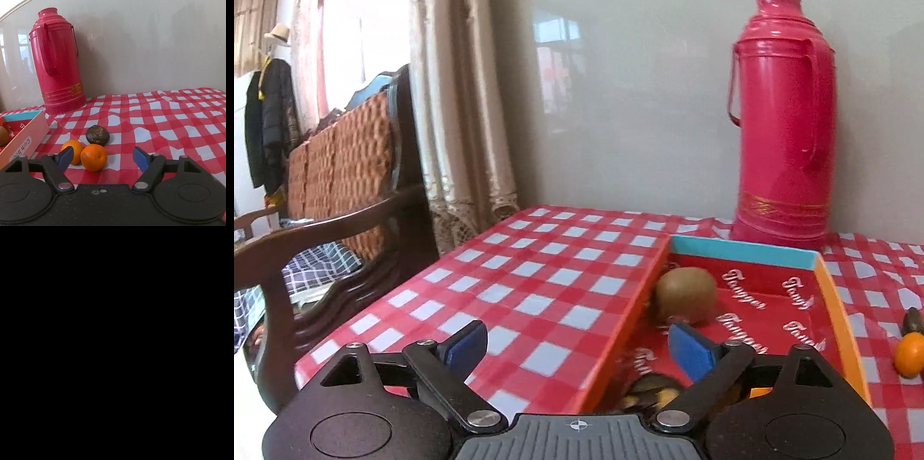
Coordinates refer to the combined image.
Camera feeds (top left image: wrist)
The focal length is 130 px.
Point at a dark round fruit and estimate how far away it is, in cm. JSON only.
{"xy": [97, 135], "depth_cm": 22.1}
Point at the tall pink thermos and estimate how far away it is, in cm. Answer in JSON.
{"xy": [58, 69], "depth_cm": 33.5}
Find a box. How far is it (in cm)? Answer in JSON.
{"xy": [25, 139], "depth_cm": 20.8}
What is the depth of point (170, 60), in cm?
40.3
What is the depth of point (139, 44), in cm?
39.8
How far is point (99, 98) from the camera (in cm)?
45.7
